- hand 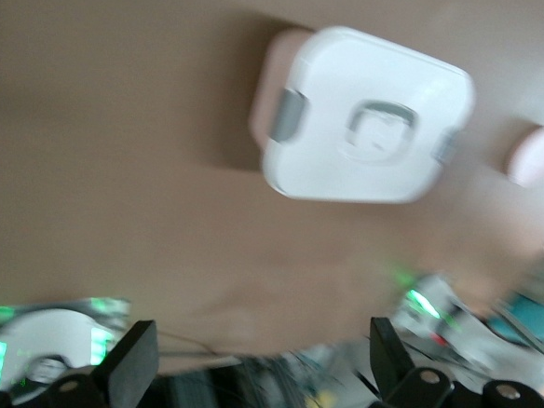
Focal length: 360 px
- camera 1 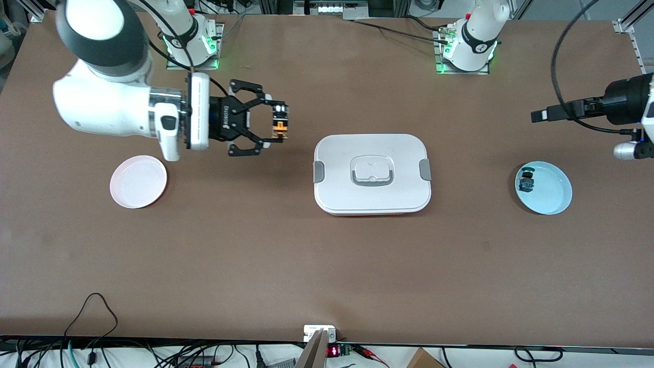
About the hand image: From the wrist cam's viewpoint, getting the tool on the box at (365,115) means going up.
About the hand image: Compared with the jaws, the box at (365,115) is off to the right.
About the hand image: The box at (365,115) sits 0.499 m from the camera.
